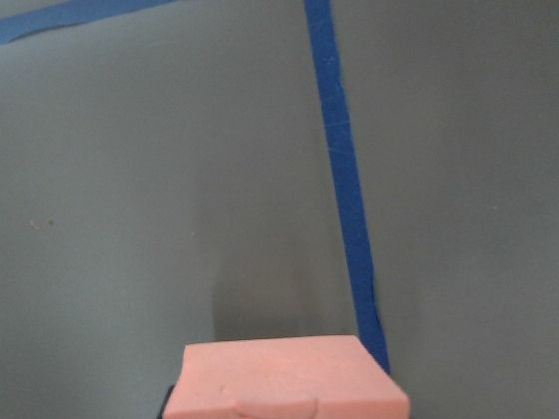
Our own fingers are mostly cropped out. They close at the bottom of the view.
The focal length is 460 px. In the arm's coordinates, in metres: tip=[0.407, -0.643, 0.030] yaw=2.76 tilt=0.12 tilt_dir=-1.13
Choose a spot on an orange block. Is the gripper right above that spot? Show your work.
Orange block: at (291, 408)
Spot straight below the gripper: (276, 407)
Offset right in the picture: about 0.006 m
Offset up in the picture: about 0.013 m
Picture right, in the arm's axes = (cos(yaw), sin(yaw)) = (cos(2.76), sin(2.76)) = (-0.928, 0.372)
Picture up, in the arm's axes = (-sin(yaw), cos(yaw)) = (-0.372, -0.928)
Move = offset right * picture right + offset up * picture up = 0.006 * (-0.928, 0.372) + 0.013 * (-0.372, -0.928) = (-0.010, -0.010) m
Target = tip + move = (0.407, -0.643) + (-0.010, -0.010) = (0.397, -0.653) m
Distance to move = sqrt((-0.010)^2 + (-0.010)^2) = 0.014 m
Lined up (within 0.02 m)? 0.014 < 0.02, so yes
